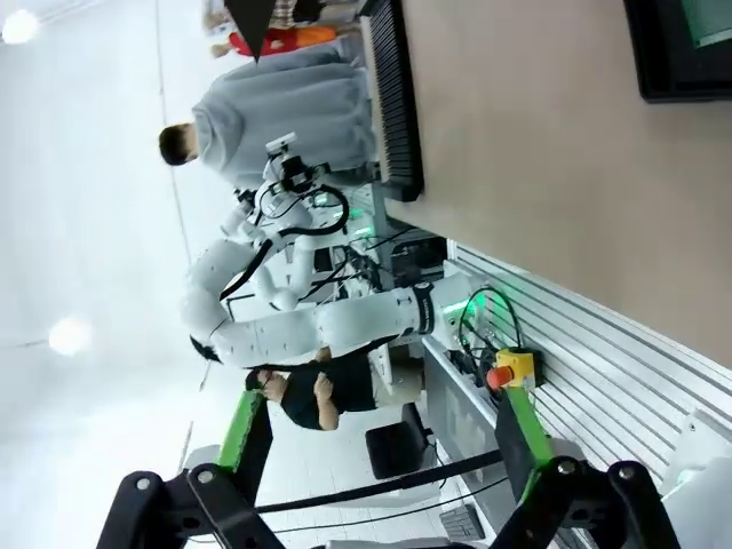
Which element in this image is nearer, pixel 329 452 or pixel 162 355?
pixel 329 452

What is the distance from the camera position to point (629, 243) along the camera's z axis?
31.1 centimetres

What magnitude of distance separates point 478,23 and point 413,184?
374mm

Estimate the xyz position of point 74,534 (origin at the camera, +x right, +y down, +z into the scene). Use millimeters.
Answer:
(-2472, 2128, 2351)

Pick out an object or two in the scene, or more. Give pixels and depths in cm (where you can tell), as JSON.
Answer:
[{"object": "PCB", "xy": [716, 17]}, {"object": "tray", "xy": [675, 69], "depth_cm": 20.4}]

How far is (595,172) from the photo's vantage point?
0.337 meters

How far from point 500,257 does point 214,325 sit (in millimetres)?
686

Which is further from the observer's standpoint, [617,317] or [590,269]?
[617,317]

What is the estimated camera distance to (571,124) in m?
0.353

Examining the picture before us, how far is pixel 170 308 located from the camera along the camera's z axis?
500.5 centimetres

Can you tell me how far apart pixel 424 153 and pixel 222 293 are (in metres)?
0.615

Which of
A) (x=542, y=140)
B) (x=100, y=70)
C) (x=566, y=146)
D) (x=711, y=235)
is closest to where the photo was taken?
(x=711, y=235)

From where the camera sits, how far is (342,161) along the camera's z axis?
1582 mm

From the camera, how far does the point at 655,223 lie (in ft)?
0.903

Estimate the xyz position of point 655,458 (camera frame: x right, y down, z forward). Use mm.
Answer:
(404, 245, 438)

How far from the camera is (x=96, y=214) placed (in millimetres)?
4347

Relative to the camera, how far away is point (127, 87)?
13.022ft

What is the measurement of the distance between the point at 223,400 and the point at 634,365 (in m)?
4.471
